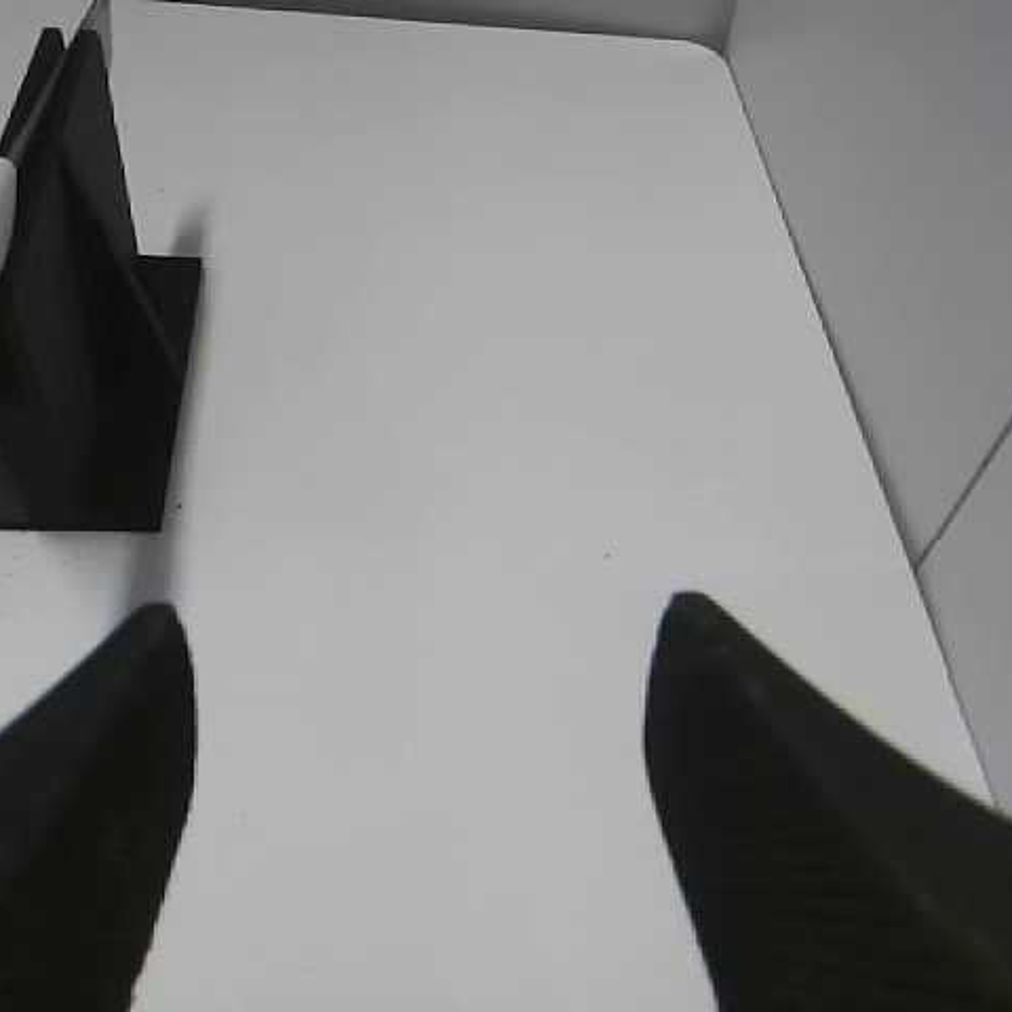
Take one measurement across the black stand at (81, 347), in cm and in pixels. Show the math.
Actual size ~ 17.5 cm
Edge pixels: (56, 528), (113, 123)
Apparent size = sqrt((113 - 56)**2 + (528 - 123)**2) = 409 px
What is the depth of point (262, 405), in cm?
45.0
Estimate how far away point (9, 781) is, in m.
0.081
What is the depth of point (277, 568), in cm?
40.1
